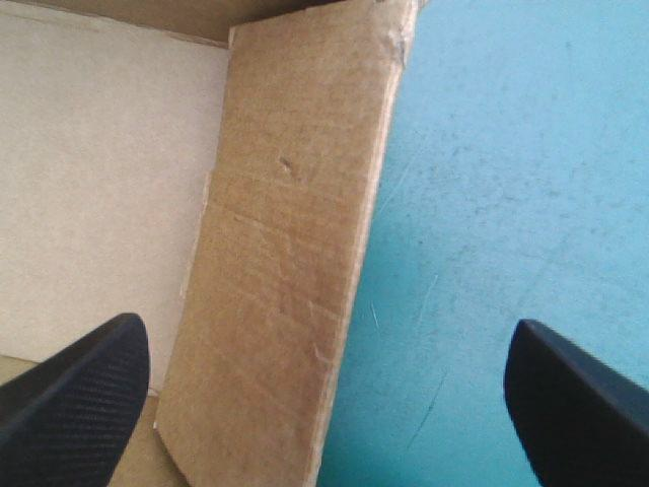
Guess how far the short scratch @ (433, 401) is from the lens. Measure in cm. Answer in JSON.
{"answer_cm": 25.3}

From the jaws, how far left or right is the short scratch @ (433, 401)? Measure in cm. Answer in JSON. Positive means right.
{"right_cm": 5.4}

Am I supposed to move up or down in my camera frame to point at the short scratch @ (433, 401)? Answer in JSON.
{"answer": "down"}

